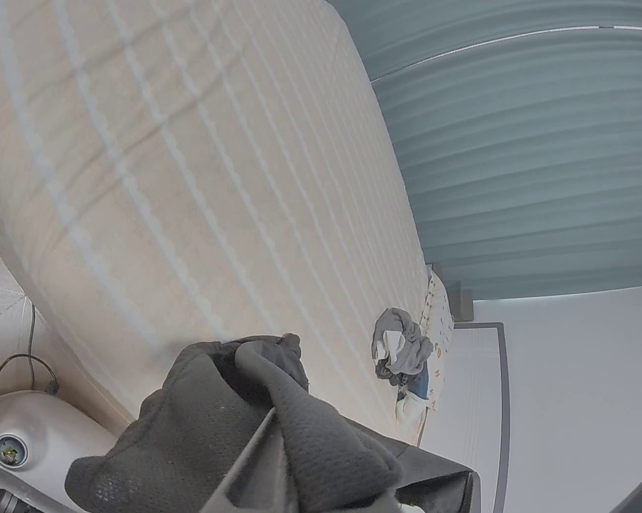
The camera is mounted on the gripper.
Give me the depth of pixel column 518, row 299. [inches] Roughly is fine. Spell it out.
Sixty-six inches
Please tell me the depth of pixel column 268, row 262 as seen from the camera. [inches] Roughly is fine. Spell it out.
Sixteen inches
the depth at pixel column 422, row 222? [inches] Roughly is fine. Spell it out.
Seventy inches
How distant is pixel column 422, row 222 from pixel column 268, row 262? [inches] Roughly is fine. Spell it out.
Sixty-four inches
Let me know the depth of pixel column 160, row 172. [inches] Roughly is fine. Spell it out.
Ten inches
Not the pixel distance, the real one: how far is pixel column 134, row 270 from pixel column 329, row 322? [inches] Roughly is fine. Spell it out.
Fifteen inches
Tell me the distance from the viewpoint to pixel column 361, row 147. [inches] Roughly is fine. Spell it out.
Thirty-four inches
